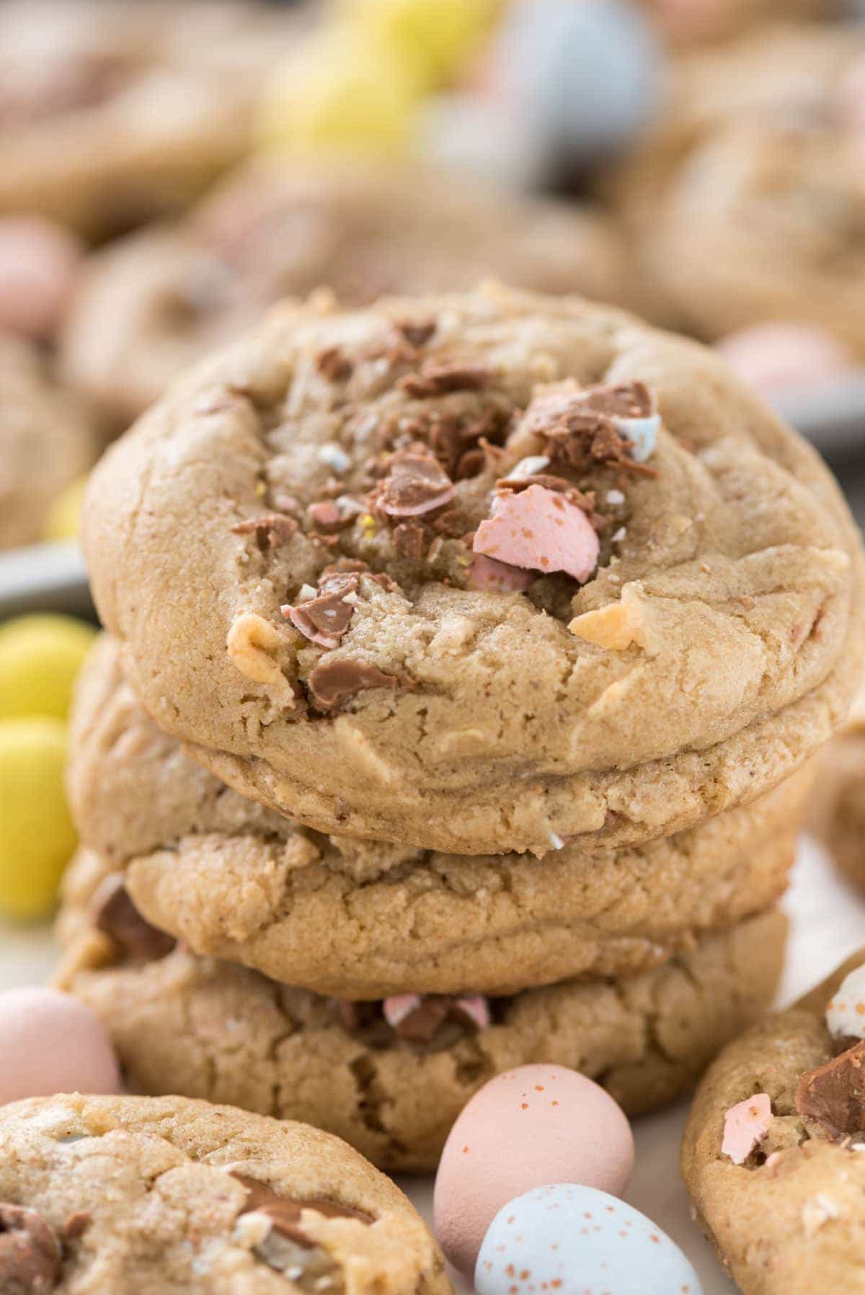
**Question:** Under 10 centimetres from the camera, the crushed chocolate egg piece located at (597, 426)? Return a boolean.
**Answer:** False

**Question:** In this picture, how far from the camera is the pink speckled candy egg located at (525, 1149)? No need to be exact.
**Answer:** The pink speckled candy egg located at (525, 1149) sits about 21 centimetres away.

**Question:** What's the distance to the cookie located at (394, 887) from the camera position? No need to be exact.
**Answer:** Roughly 22 centimetres from the viewpoint.

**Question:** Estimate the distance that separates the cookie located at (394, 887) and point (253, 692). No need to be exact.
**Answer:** Somewhere around 3 centimetres.

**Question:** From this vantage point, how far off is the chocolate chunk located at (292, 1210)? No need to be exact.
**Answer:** Close to 20 centimetres.

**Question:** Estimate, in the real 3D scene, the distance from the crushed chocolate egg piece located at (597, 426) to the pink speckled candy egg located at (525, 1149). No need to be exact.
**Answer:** About 7 centimetres.

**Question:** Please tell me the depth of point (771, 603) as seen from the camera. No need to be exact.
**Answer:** About 22 centimetres.

